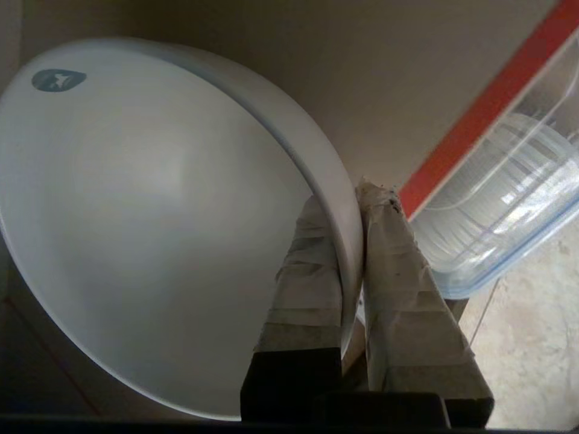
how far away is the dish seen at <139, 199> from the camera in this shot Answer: 160 mm
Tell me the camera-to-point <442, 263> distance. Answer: 351 mm
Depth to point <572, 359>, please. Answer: 572 mm
